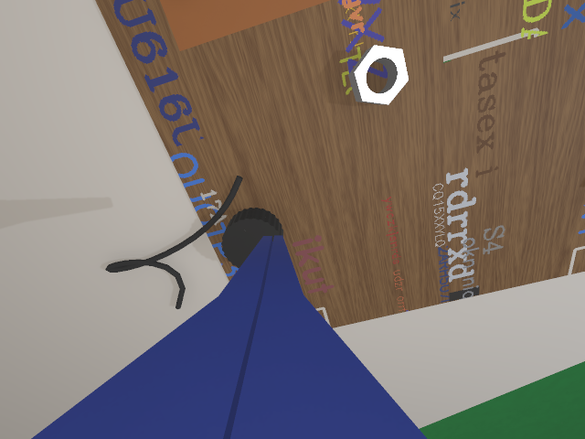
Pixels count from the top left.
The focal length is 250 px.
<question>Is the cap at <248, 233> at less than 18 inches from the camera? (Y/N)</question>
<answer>Y</answer>
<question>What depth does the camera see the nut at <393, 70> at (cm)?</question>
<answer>16.9 centimeters</answer>
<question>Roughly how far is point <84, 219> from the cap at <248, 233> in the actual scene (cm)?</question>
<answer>14.8 centimeters</answer>
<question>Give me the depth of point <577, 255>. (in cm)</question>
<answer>24.9 centimeters</answer>
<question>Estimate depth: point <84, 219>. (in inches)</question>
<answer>8.7 inches</answer>
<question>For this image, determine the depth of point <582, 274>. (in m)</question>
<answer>0.261 meters</answer>
